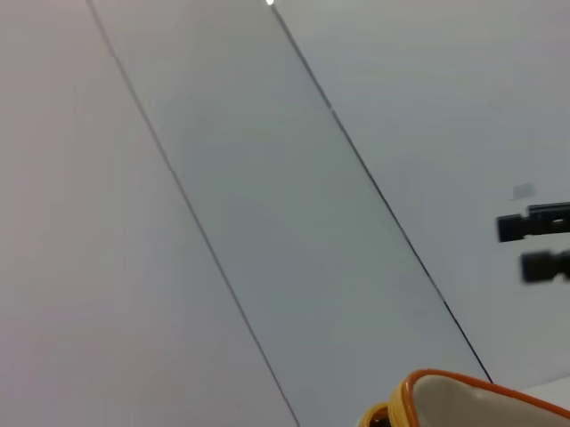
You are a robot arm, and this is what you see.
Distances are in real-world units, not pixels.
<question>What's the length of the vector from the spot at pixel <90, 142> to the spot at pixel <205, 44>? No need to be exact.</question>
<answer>about 22 centimetres</answer>
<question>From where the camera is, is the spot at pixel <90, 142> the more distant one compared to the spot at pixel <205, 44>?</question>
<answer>no</answer>
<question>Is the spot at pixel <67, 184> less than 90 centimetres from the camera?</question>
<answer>yes</answer>
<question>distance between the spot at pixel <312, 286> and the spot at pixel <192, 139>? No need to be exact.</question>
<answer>about 23 centimetres</answer>
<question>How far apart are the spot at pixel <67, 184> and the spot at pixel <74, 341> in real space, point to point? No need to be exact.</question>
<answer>about 16 centimetres</answer>
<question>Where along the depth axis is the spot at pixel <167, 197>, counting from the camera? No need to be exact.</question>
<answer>about 61 centimetres</answer>
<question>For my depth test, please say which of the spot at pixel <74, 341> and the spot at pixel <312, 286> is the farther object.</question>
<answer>the spot at pixel <312, 286></answer>
